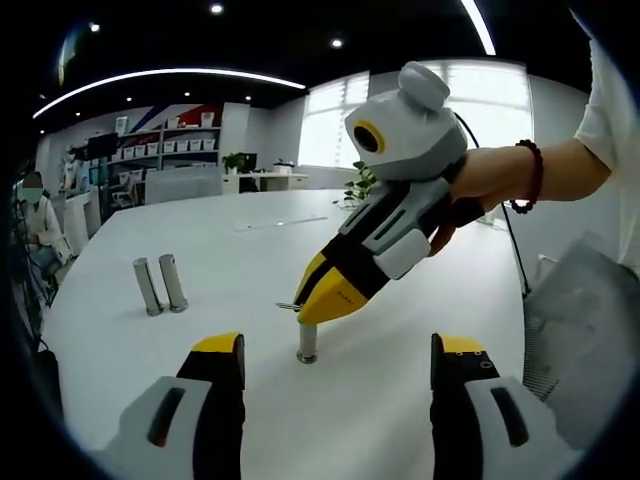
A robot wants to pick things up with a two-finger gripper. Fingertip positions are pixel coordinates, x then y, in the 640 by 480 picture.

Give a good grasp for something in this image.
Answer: [[293, 322], [322, 363]]

